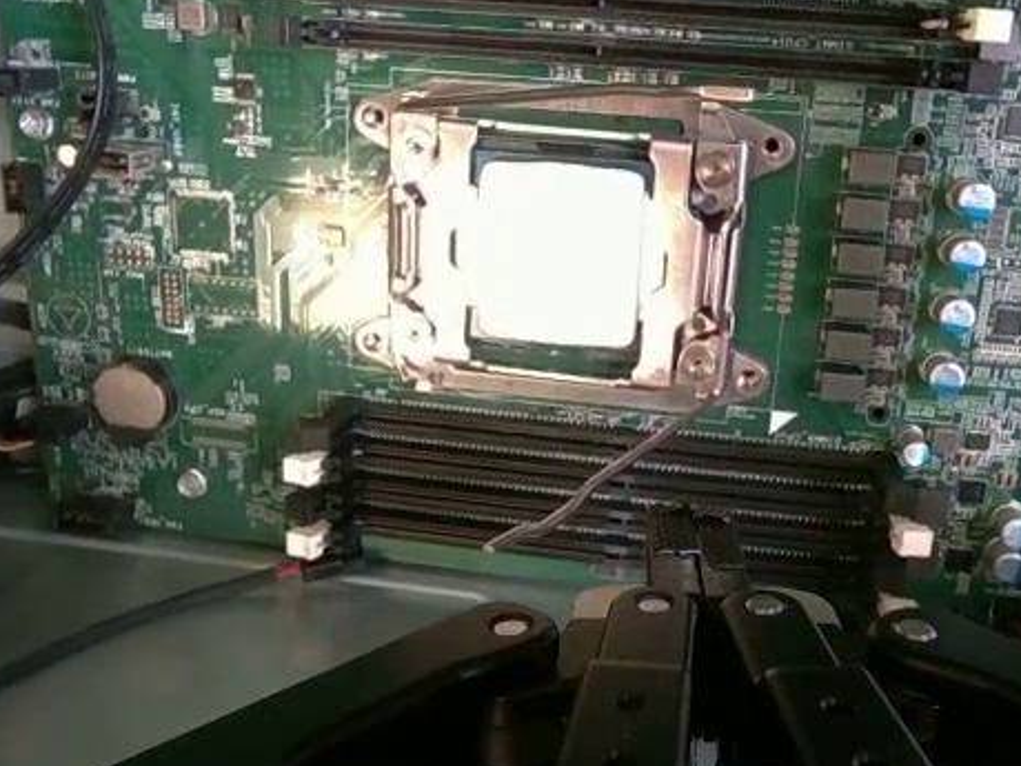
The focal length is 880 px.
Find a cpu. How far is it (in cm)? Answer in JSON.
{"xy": [551, 249], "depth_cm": 20.1}
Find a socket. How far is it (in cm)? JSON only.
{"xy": [720, 265], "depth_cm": 20.0}
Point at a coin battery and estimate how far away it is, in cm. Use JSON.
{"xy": [132, 389], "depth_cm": 22.6}
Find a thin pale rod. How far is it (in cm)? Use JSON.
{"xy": [609, 467], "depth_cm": 19.9}
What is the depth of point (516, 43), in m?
0.198
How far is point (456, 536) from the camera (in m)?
0.227
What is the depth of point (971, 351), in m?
0.205
